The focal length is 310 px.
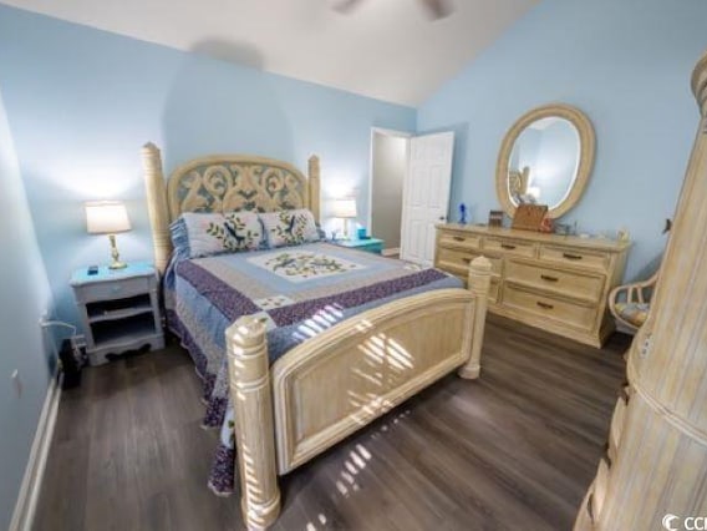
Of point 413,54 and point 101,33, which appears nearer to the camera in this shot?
point 101,33

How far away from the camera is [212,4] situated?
7.55ft

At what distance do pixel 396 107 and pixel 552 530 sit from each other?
4439 mm

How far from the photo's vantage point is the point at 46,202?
7.17ft

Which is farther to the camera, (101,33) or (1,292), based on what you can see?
(101,33)

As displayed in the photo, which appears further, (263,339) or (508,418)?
(508,418)

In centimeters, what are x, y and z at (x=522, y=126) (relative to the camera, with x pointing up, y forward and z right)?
(148, 344, 179)

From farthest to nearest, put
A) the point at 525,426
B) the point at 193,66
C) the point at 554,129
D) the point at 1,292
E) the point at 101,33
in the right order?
the point at 554,129, the point at 193,66, the point at 101,33, the point at 525,426, the point at 1,292

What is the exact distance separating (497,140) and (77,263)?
434 cm

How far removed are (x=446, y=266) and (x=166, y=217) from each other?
9.91 feet

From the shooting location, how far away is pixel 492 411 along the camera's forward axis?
1918 millimetres

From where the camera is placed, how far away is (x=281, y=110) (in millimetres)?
3334

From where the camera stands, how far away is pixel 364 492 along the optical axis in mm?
1385

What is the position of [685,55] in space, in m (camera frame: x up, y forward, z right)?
(1.59, 2.52, 2.51)

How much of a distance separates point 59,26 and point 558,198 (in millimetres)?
4427

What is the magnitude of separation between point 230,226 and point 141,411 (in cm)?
154

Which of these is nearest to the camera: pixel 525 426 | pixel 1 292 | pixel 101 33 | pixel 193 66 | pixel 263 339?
pixel 263 339

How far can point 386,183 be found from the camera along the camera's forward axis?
559cm

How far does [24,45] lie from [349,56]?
2.61 m

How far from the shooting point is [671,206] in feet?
8.78

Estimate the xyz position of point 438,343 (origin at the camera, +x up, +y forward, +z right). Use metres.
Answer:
(-0.47, 1.92, 0.51)

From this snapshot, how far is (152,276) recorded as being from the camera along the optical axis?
91.3 inches

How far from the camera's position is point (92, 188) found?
92.3 inches
